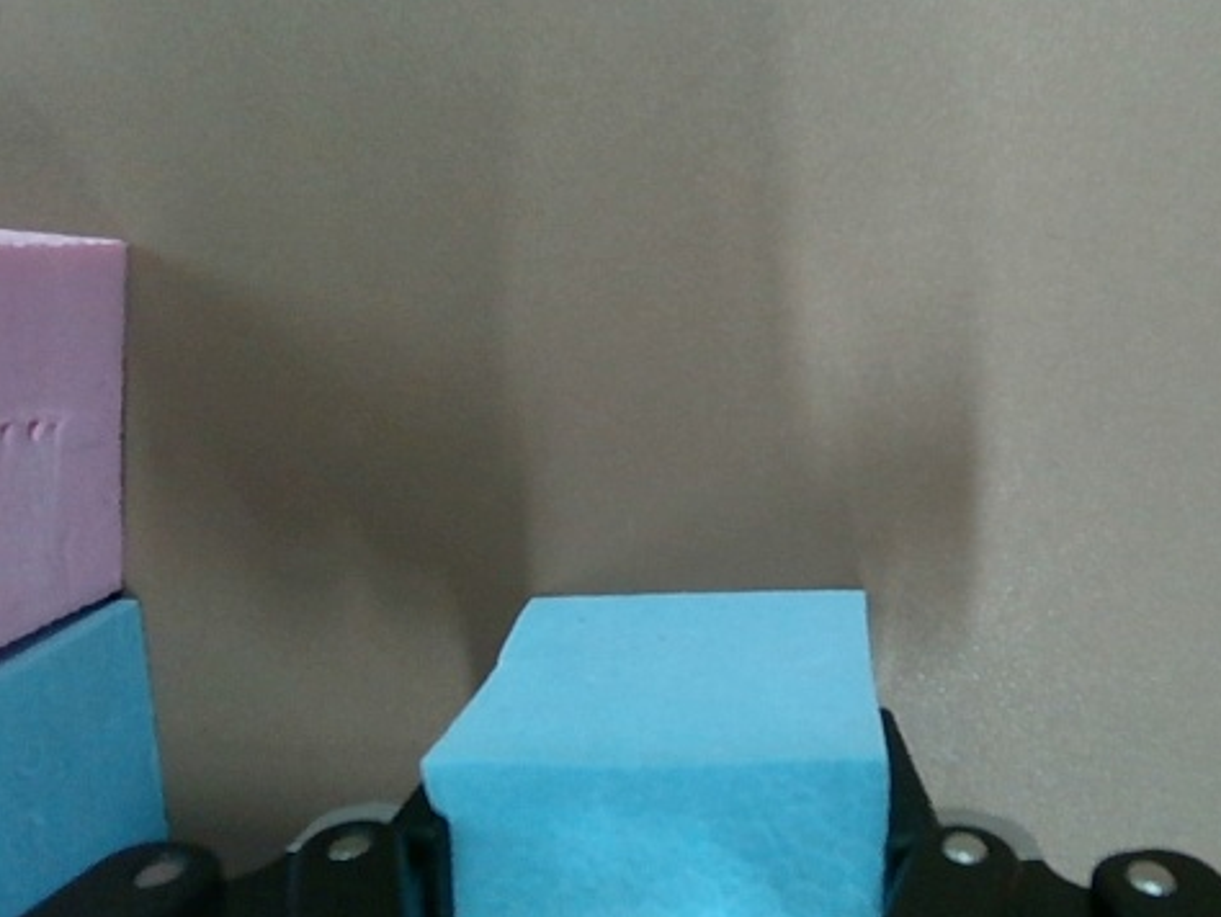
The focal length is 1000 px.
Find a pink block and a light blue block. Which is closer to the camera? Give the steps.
Pink block: at (6, 444), depth ≈ 14.8 cm
Light blue block: at (665, 776), depth ≈ 11.8 cm
Compare the depths: 11.8 < 14.8
Answer: light blue block
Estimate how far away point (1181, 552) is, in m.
0.170
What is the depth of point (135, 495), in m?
0.176
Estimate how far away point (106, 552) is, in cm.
17.4
